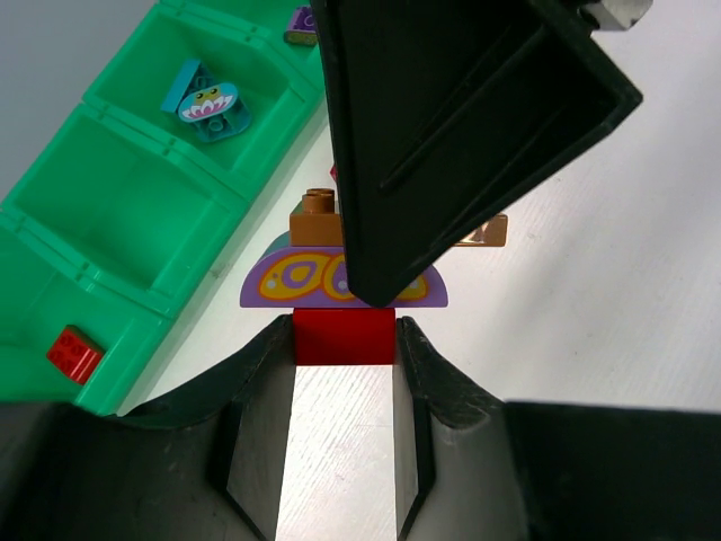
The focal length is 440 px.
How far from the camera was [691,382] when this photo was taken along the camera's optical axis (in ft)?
0.960

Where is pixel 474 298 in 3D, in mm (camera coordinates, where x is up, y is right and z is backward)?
(-16, 93, -343)

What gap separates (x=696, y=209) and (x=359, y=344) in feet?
1.054

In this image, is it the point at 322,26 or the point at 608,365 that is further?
the point at 608,365

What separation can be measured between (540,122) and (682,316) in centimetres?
29.1

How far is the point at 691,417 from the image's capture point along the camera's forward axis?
0.034m

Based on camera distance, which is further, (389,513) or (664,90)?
(664,90)

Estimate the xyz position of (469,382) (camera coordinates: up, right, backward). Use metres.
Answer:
(-0.022, 0.023, -0.091)

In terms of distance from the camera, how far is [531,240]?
0.345 m

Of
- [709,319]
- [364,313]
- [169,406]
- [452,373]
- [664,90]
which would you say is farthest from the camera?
[664,90]

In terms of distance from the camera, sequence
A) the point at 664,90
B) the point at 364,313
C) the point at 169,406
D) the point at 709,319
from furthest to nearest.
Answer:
the point at 664,90 → the point at 709,319 → the point at 364,313 → the point at 169,406

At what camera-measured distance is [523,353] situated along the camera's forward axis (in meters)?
0.323

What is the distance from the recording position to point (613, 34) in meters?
0.379

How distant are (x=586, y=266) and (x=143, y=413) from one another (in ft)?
1.095

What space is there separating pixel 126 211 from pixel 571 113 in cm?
45.4

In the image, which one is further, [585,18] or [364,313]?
[364,313]

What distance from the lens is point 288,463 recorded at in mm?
340

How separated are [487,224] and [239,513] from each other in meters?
0.095

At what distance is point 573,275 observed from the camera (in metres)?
0.330

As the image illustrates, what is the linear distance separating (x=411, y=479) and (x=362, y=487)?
0.270m

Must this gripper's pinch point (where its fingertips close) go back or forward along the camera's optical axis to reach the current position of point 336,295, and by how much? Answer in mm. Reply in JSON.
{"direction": "back", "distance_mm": 20}

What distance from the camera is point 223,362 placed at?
0.332ft

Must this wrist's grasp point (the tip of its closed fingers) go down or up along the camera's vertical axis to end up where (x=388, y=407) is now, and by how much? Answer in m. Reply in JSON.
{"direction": "down", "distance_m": 0.082}

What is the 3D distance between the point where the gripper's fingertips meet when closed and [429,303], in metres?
0.035

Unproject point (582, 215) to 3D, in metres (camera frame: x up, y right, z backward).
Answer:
(0.048, 0.177, -0.341)

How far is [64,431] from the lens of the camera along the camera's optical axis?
1.44 inches

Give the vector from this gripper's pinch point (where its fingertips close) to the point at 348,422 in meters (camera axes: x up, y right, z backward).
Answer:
(-0.094, 0.000, -0.190)
